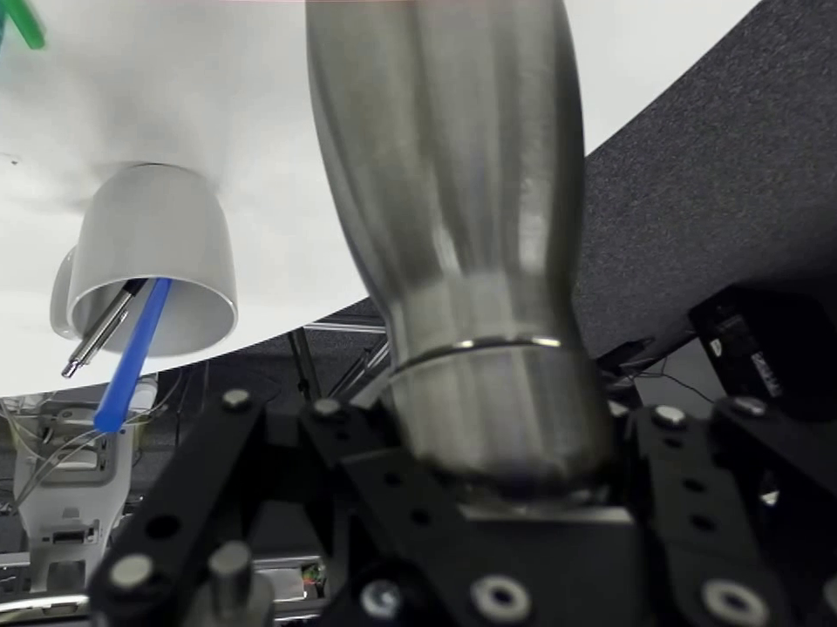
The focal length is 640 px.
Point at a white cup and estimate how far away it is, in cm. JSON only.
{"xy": [153, 233], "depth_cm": 35.2}
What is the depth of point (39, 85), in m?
0.355
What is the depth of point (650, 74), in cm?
38.1
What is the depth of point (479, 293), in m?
0.121
